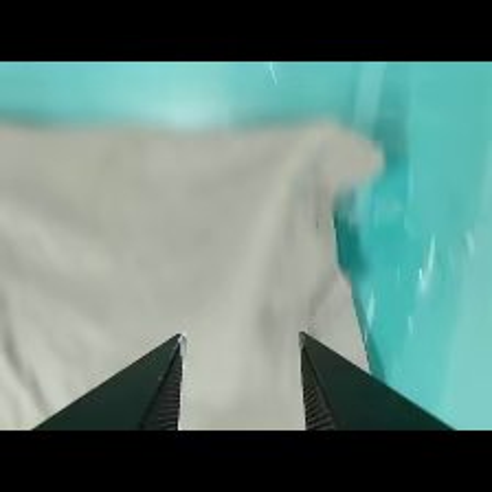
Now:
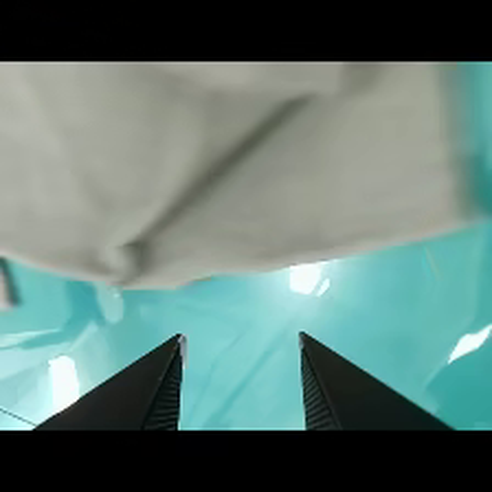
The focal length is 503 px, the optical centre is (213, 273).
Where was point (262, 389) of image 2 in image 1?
out of view
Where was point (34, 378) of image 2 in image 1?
out of view
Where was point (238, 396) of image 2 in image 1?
out of view
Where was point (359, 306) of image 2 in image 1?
out of view
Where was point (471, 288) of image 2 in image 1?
out of view
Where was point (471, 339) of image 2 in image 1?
out of view
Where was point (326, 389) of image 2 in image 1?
on the gripper
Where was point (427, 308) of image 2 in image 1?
out of view
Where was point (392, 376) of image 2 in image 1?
out of view
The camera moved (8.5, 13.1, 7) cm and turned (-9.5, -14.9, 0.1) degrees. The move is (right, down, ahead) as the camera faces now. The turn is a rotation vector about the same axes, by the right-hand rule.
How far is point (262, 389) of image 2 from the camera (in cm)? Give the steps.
Match in image 1: out of view, so can't triangulate
Depth ≈ 38.2 cm
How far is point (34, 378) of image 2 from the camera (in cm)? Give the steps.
Match in image 1: out of view, so can't triangulate
Depth ≈ 52.2 cm
